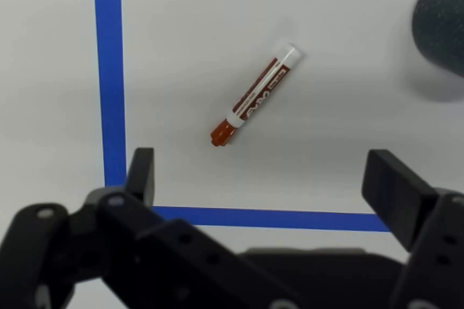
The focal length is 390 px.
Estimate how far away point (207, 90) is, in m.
0.381
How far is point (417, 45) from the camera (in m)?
0.350
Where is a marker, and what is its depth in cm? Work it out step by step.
Pixel: (262, 87)
Endpoints: (212, 144), (296, 47)
Size in pixels = √((296 − 212)² + (144 − 47)²) = 128 px
Physical size ≈ 12.0 cm
Depth = focal length × physical size / size in pixels = 390 × 12.0 / 128 = 36.6 cm
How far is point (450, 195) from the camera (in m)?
0.120
